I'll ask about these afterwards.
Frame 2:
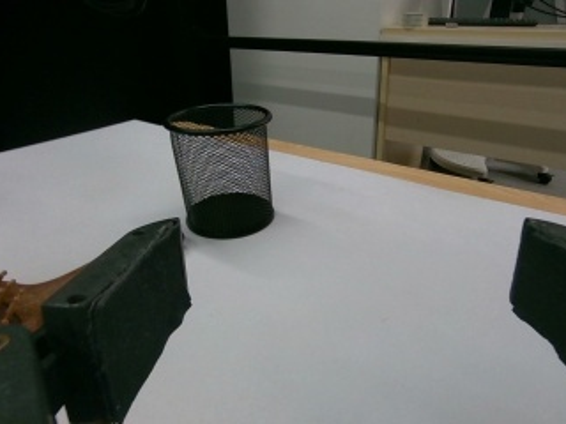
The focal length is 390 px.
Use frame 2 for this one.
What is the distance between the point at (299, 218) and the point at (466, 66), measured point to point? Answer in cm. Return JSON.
{"result_cm": 119}
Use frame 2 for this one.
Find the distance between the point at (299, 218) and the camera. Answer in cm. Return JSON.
{"result_cm": 37}
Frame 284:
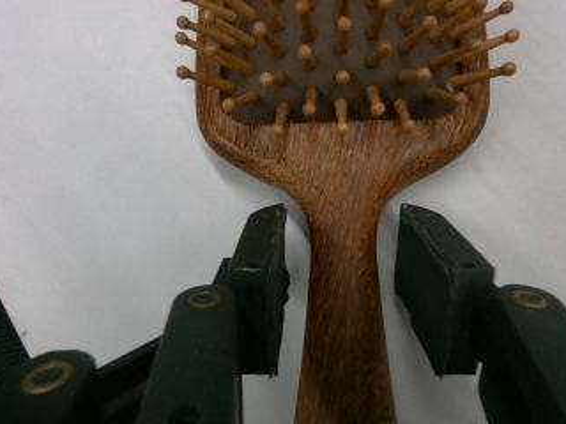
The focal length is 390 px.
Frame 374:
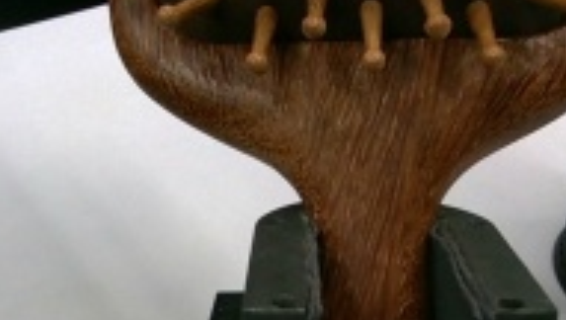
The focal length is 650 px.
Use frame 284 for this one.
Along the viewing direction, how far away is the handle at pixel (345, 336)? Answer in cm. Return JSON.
{"result_cm": 9}
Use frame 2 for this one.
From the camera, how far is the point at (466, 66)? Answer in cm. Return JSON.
{"result_cm": 126}
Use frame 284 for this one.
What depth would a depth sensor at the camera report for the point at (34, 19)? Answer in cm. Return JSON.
{"result_cm": 14}
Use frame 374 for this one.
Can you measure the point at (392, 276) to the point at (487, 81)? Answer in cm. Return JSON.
{"result_cm": 3}
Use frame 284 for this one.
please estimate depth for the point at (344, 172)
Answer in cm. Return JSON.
{"result_cm": 10}
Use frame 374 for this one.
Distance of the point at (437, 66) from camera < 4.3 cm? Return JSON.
{"result": false}
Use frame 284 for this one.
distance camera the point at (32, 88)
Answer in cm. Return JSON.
{"result_cm": 14}
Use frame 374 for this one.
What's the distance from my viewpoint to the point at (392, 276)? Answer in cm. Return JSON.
{"result_cm": 8}
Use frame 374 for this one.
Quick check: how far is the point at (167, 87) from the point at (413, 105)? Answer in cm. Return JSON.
{"result_cm": 3}
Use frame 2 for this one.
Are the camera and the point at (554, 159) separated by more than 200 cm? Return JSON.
{"result": false}
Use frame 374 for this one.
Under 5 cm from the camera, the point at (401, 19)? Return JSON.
{"result": false}
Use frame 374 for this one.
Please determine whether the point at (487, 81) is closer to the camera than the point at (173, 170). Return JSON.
{"result": true}
